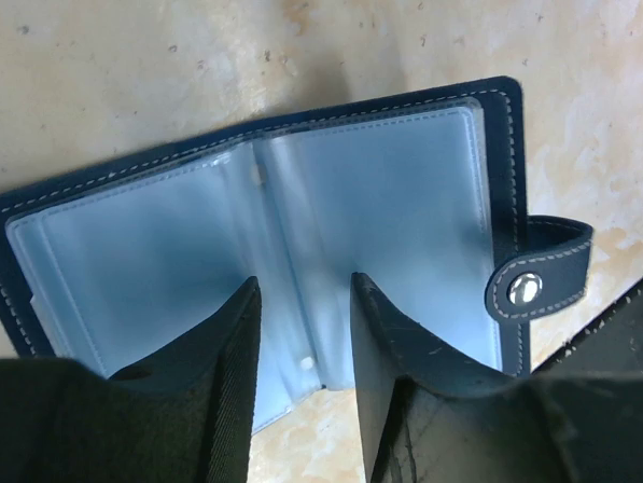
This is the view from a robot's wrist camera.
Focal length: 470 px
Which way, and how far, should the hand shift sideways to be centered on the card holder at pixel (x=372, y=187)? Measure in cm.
right by 1.8cm
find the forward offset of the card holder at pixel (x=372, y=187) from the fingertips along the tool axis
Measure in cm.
1.2cm
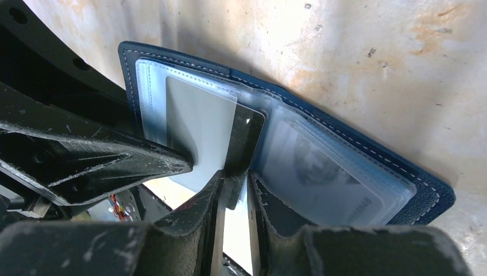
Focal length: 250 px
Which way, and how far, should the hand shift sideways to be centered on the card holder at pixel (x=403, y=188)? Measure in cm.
right by 6.3cm
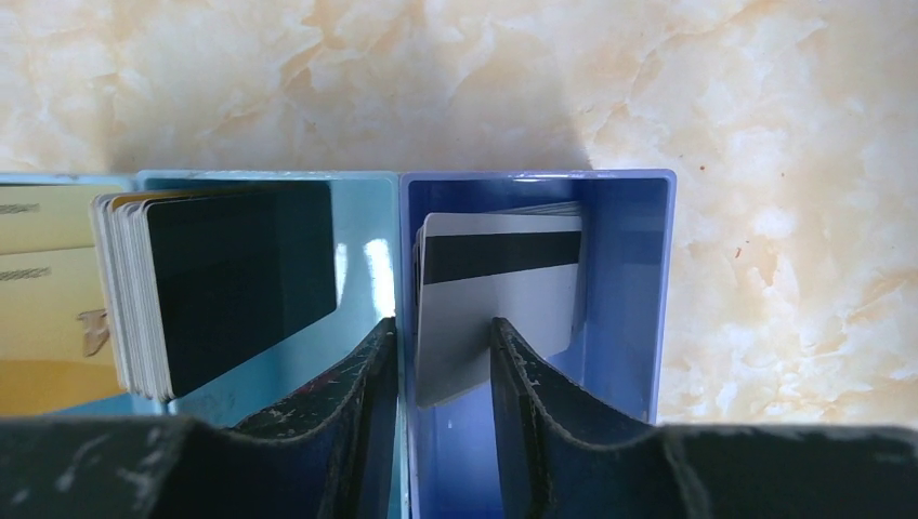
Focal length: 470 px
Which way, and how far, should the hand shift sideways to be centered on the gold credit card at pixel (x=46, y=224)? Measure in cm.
left by 12.5cm
